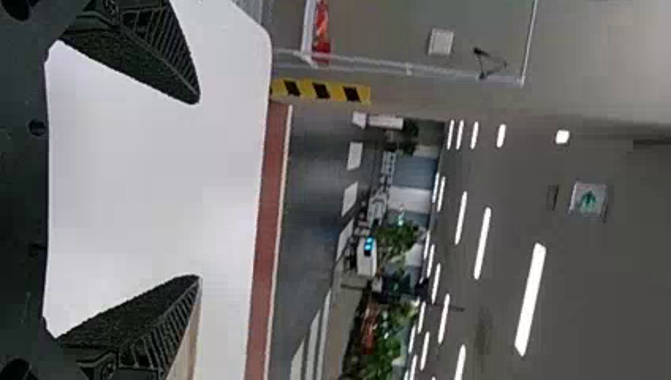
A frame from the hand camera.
The camera is separated from the point at <442, 350> by 8.3 meters.
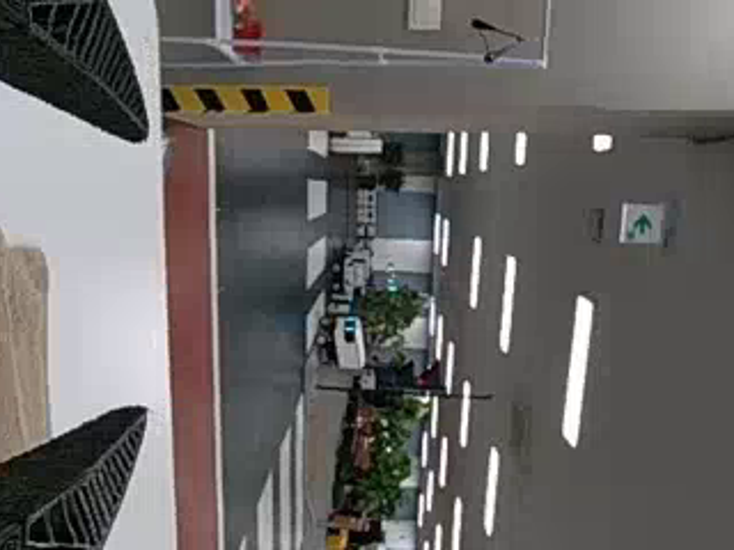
The camera is separated from the point at <306, 324> by 6.7 meters.
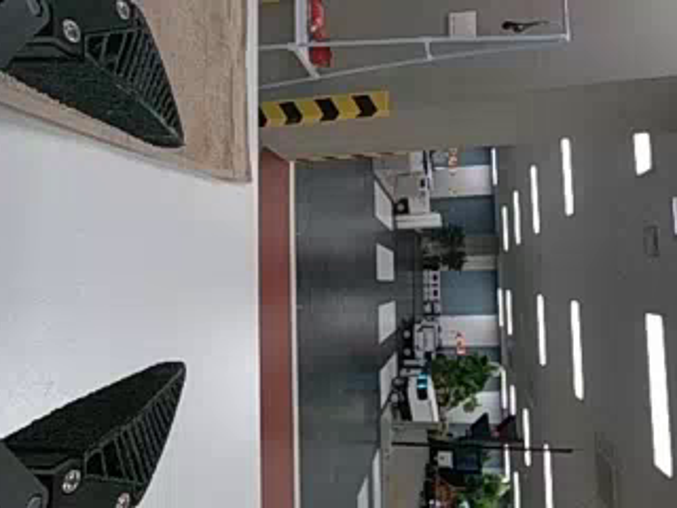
The camera is separated from the point at <419, 94> by 2.2 meters.
